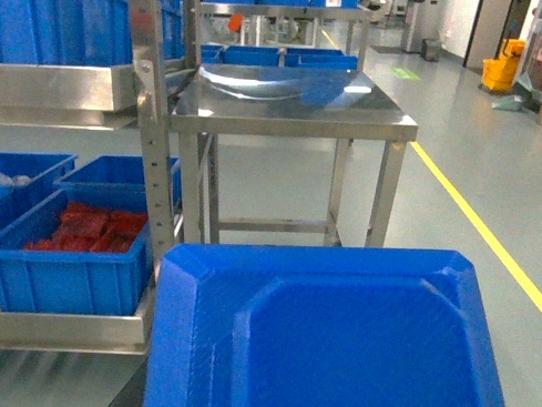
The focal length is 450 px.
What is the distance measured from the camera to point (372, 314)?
6.5 centimetres

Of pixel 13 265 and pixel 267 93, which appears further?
pixel 267 93

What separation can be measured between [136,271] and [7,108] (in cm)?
44.0

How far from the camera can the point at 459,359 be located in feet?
0.206

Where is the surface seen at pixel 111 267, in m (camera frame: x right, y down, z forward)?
(-0.358, 0.145, 0.986)

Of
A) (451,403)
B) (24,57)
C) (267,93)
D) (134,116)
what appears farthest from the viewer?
(267,93)

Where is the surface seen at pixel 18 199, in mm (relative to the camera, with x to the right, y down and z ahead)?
(-795, -13, 1388)

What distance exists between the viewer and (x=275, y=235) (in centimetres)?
212.4

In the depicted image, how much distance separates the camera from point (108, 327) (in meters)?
1.012

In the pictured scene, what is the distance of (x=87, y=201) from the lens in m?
1.404

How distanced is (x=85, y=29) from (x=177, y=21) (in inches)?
26.93

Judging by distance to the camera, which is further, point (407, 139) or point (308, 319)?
point (407, 139)

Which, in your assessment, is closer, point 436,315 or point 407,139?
point 436,315

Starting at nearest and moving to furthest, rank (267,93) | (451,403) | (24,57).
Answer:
(451,403) < (24,57) < (267,93)

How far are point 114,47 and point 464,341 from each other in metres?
1.117

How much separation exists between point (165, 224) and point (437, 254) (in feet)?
3.273

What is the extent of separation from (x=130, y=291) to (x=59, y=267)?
0.164 meters

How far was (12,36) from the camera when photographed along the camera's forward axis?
732mm

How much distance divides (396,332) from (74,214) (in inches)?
55.93

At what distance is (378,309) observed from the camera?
0.065 m

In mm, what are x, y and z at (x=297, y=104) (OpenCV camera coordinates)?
(64, -240, 1125)

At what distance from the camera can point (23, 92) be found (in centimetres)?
75.2

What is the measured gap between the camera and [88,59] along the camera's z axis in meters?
0.876
